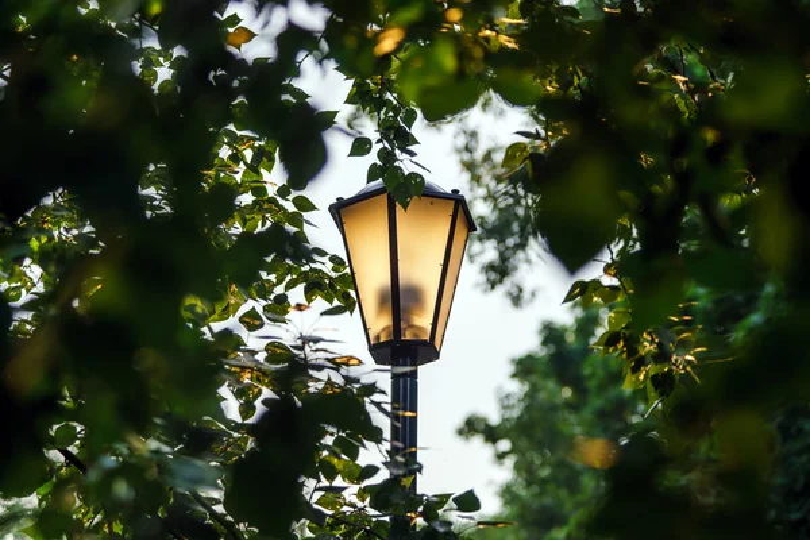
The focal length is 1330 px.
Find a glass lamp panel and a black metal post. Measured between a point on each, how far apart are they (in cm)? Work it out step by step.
Glass lamp panel: pixel (370, 262), depth ≈ 399.8 cm
Black metal post: pixel (404, 421), depth ≈ 369.6 cm
Offset in the image plane ≈ 45.6 cm
Depth offset = 399.8 - 369.6 = 30.2 cm
Distance = sqrt(offset in the image plane^2 + depth offset^2) = sqrt(45.6^2 + 30.2^2) = 54.7 cm
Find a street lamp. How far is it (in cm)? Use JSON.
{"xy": [405, 286], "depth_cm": 398.7}
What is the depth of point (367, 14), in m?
2.346
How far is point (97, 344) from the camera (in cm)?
213.7
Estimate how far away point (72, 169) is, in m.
2.190
